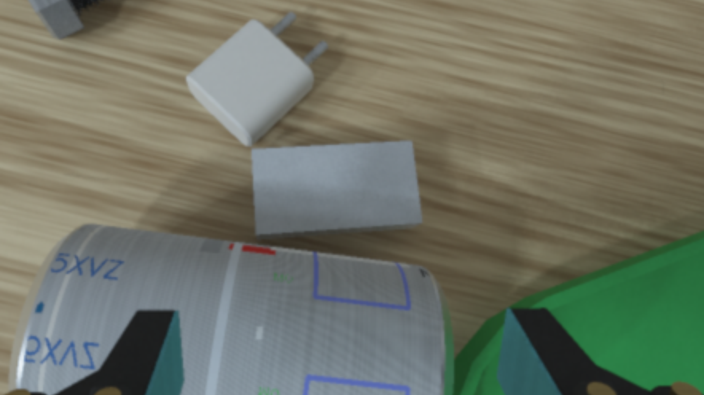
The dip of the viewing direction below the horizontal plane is 77 deg.
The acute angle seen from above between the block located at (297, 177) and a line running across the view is 5 deg.
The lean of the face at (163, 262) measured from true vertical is 46 deg.
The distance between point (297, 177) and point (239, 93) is 4.0 cm.
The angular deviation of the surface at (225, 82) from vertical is 90 deg.
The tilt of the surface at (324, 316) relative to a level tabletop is 23 deg.
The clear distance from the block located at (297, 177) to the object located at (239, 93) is 0.5 cm.
